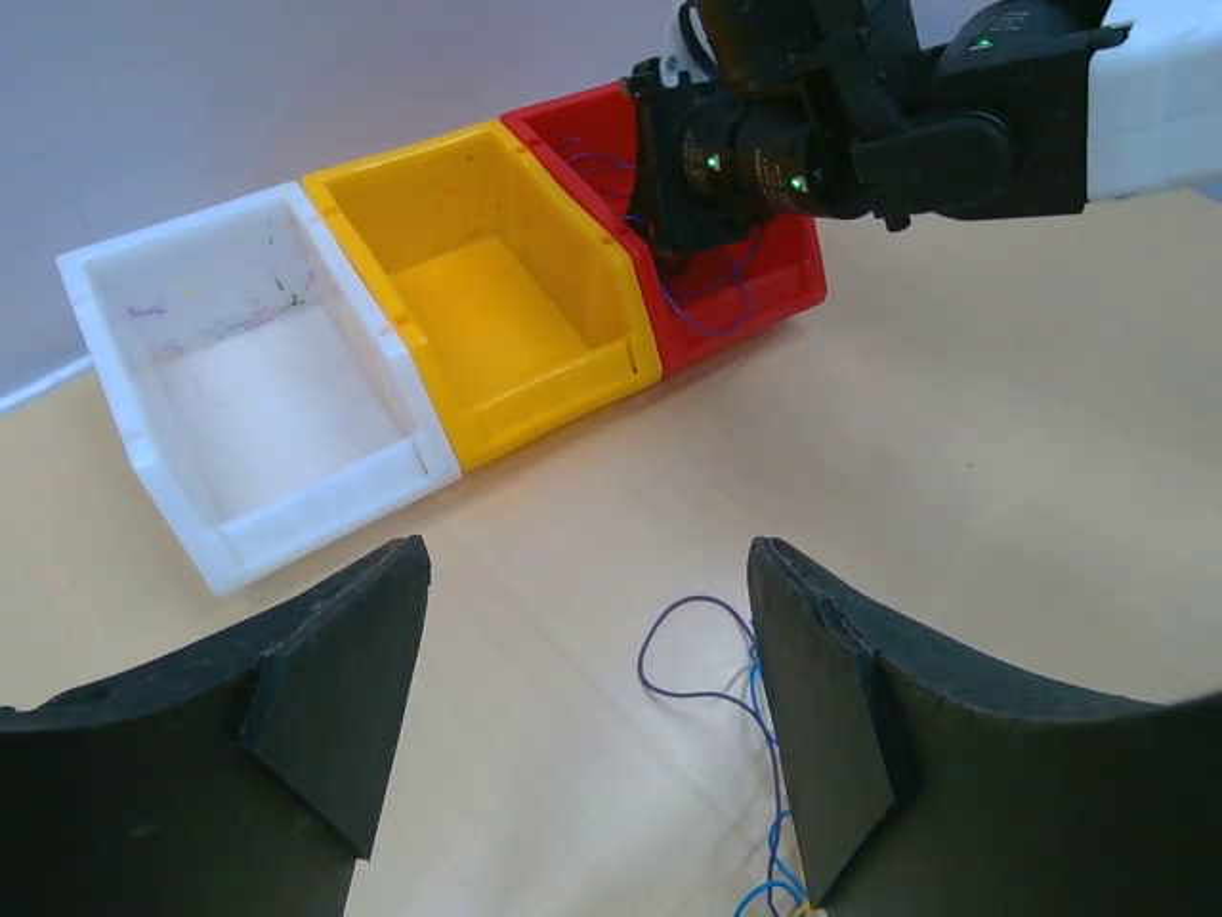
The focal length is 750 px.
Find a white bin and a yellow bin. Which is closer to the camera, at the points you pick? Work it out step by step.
White bin: pixel (273, 411), depth ≈ 40.5 cm
Yellow bin: pixel (510, 297), depth ≈ 46.2 cm
Depths: 40.5 < 46.2
Closer to the camera: white bin
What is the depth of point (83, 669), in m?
0.329
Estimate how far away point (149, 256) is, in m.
0.374
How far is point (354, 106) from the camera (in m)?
0.447
